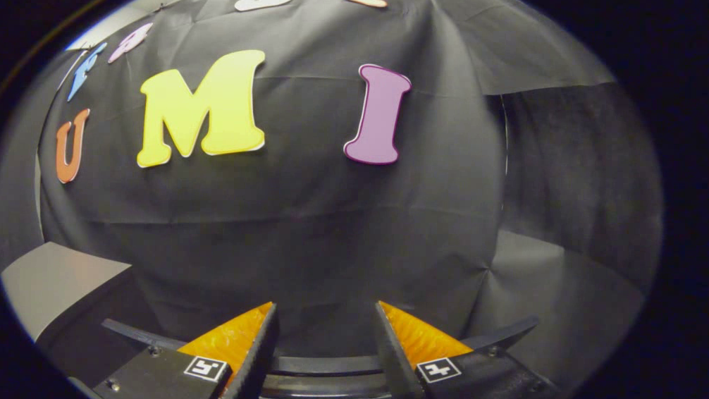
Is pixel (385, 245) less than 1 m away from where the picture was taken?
Yes.
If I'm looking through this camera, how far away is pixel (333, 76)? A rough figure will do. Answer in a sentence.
I'd estimate 0.46 m.
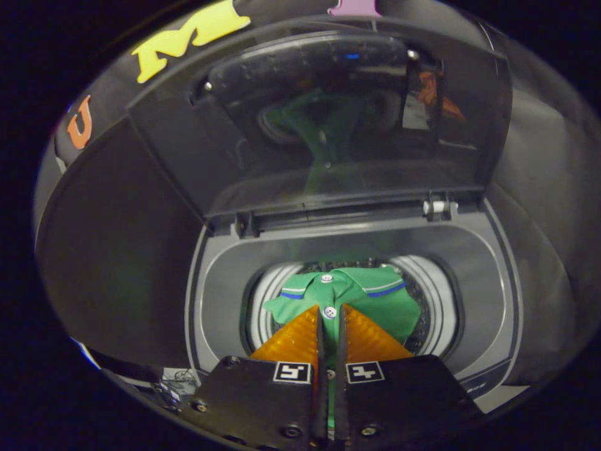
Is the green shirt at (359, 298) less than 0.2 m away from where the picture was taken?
Yes.
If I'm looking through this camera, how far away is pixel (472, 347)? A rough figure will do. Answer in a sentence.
I'd estimate 0.10 m.
